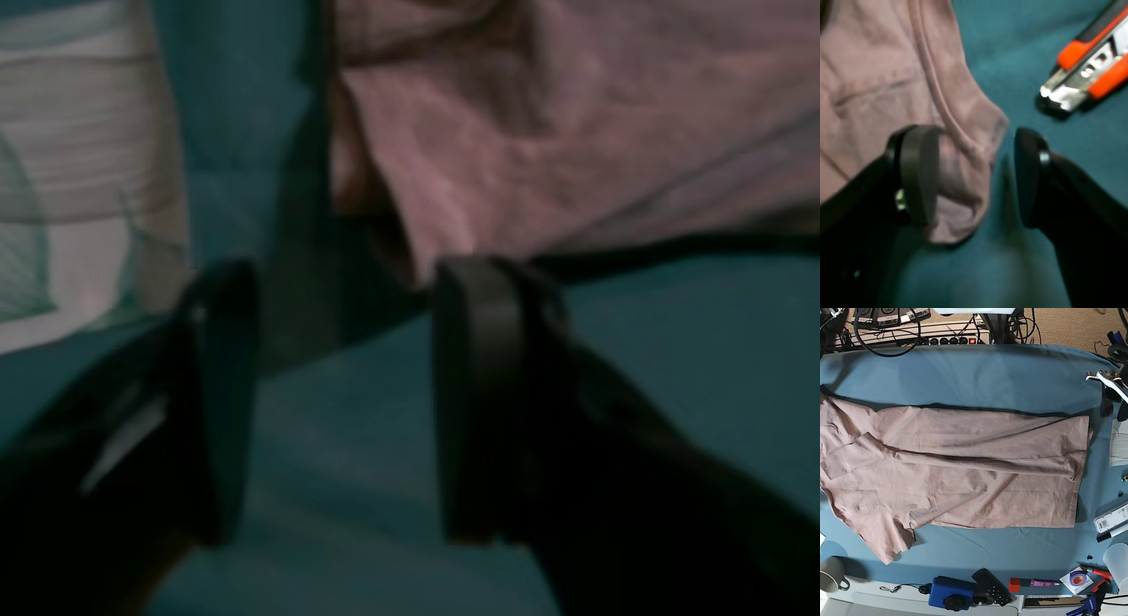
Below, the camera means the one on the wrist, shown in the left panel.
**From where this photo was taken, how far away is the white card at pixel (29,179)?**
roughly 23.6 cm

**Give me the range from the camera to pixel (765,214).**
roughly 23.5 cm

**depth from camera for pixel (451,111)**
roughly 24.7 cm

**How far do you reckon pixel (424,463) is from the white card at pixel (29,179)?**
roughly 17.4 cm

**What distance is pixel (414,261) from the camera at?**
roughly 22.0 cm

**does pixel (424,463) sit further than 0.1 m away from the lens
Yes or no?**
yes

